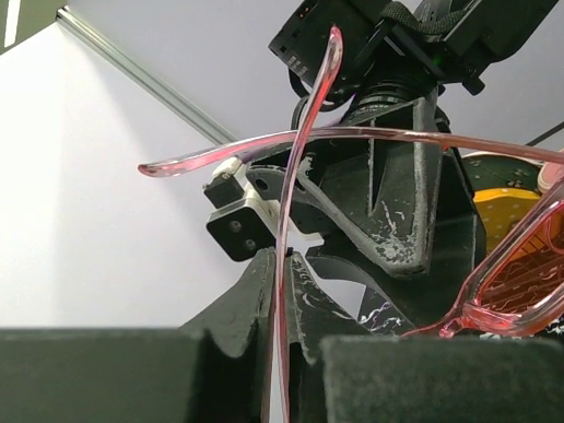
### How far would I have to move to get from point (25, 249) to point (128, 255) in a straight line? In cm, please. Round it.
16

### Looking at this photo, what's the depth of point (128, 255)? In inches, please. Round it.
30

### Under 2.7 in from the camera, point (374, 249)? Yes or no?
no

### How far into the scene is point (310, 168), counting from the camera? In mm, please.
215

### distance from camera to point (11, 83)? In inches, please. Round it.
30

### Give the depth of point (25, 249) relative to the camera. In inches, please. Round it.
26

